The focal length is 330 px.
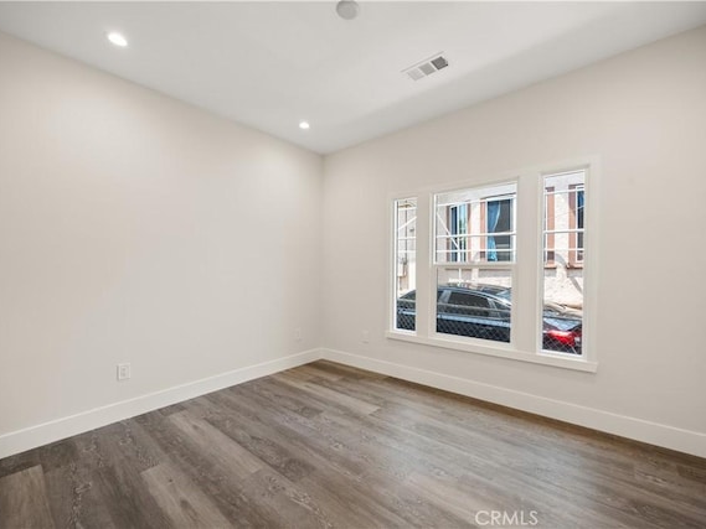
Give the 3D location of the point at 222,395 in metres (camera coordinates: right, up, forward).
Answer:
(-1.28, -1.30, 3.24)

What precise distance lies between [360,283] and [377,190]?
1168 millimetres

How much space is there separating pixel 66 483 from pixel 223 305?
1.77m

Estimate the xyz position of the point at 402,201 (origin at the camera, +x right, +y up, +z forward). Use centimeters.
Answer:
(59, 74, 385)

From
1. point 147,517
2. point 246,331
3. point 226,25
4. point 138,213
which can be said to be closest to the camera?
point 147,517

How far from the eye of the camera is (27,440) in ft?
7.57

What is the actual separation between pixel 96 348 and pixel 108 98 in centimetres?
203

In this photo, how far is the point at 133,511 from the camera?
1737 mm

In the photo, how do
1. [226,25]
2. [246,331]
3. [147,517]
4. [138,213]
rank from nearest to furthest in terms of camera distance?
[147,517], [226,25], [138,213], [246,331]

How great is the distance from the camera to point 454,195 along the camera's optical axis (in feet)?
11.2

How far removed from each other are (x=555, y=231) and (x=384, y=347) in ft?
7.08

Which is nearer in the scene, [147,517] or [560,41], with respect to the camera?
[147,517]

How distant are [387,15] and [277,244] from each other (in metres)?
2.60

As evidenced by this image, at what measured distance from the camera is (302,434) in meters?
2.50

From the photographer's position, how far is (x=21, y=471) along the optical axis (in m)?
2.08

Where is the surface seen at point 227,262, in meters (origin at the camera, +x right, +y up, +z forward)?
(-1.33, 0.02, 3.50)

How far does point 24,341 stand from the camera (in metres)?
2.32

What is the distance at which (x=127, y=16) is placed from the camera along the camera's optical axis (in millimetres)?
2121

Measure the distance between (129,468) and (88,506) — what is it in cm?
31

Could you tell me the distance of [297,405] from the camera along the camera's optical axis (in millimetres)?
3001

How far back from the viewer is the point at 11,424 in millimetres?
2265

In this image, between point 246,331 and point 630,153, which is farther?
point 246,331

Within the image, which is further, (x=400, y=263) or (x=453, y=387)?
(x=400, y=263)
